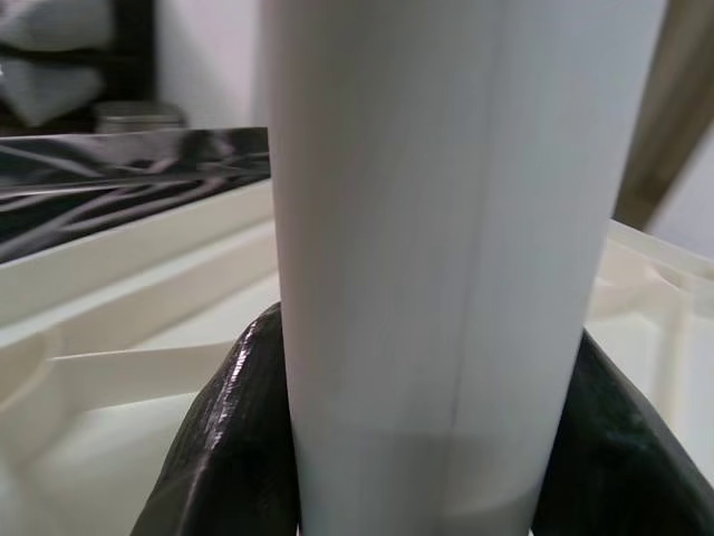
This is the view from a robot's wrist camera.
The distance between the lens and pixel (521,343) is 53 millimeters.
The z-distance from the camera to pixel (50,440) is 152 millimeters.
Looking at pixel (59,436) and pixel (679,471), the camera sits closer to pixel (679,471).
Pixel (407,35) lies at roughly 45 millimeters from the camera.
